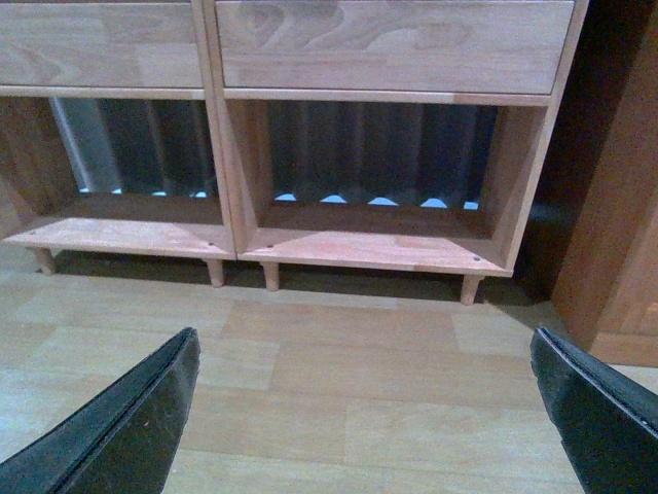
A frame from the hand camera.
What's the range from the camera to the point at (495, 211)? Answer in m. Around 0.955 metres.
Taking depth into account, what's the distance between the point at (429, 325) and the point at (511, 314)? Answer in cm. Around 19.0 centimetres.
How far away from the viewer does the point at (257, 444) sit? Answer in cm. Around 64.7 centimetres.
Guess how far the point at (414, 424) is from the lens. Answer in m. Around 0.676 metres.
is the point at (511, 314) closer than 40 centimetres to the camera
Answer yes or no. No.
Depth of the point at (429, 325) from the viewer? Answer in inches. Around 34.3 inches.
